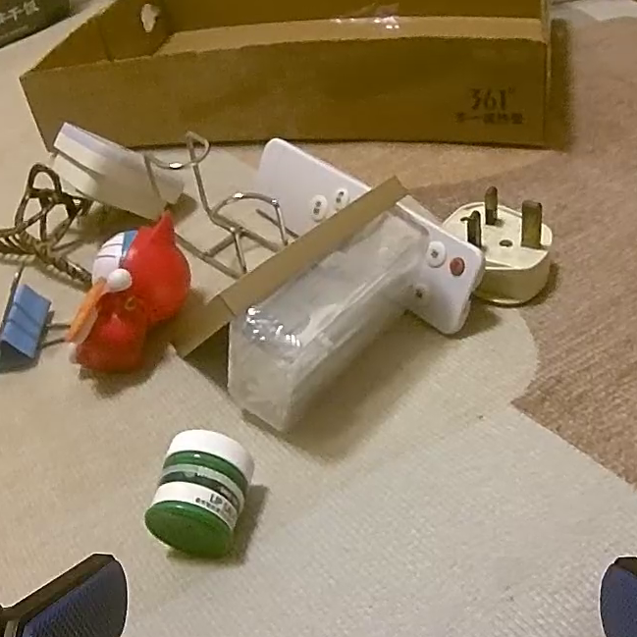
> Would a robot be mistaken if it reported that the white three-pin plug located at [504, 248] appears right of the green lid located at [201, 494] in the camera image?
No.
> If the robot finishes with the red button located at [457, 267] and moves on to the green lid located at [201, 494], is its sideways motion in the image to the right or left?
Left.
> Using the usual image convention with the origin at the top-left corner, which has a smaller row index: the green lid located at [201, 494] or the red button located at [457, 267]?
The red button.
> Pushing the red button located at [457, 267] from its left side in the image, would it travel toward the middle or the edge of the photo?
The edge.
